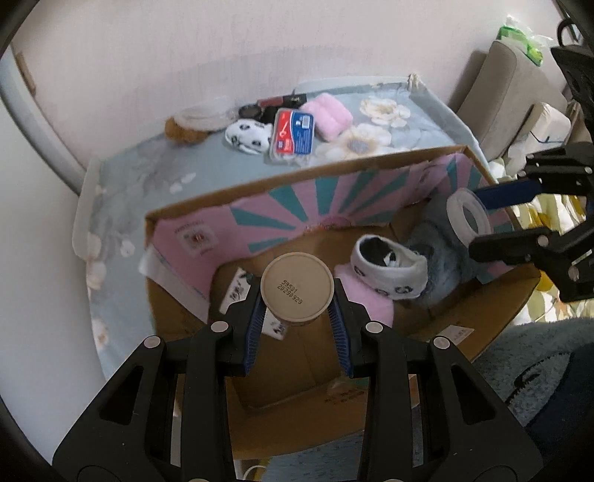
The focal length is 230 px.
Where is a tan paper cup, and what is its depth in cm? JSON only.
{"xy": [297, 284], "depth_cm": 10.5}
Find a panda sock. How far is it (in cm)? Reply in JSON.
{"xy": [390, 270], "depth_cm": 16.9}
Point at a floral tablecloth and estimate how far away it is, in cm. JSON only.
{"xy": [149, 175], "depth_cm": 26.4}
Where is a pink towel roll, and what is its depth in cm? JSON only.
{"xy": [328, 118], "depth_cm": 30.1}
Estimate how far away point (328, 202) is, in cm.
20.6
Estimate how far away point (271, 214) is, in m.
0.19
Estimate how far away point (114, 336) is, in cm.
18.4
